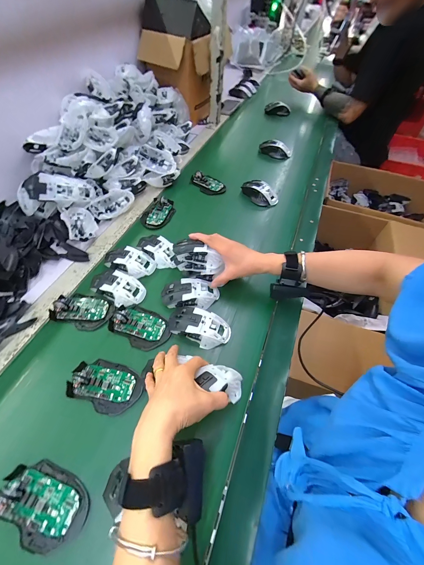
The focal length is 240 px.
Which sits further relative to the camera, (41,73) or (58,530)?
(41,73)

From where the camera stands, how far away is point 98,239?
60.1 cm

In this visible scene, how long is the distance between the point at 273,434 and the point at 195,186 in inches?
26.48

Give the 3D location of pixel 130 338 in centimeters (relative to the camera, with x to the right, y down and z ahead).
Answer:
(-15.1, 10.3, 45.1)

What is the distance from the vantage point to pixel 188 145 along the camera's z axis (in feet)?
2.90

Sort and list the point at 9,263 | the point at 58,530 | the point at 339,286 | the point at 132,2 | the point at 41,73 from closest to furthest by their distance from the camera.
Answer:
the point at 58,530, the point at 339,286, the point at 9,263, the point at 41,73, the point at 132,2

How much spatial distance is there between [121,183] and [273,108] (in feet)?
2.65

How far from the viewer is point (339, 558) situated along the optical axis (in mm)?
175

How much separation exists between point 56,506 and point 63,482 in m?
0.02

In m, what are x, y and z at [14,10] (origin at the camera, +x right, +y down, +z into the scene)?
(-0.497, -0.687, 0.613)

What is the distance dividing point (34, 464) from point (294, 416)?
0.42 meters

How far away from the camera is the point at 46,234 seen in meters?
0.58

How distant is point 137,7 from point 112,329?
104.7 centimetres

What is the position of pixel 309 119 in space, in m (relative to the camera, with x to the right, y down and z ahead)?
(0.463, -0.774, 1.153)

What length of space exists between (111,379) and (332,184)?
1.24 meters

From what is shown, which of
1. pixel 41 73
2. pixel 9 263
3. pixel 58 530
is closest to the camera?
pixel 58 530

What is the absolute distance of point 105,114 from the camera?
0.66 metres

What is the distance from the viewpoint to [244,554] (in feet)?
0.96

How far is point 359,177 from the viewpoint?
3.742 feet

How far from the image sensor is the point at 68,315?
0.47 metres

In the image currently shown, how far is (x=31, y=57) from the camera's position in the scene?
2.176ft

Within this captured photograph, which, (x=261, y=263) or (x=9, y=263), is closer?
(x=261, y=263)
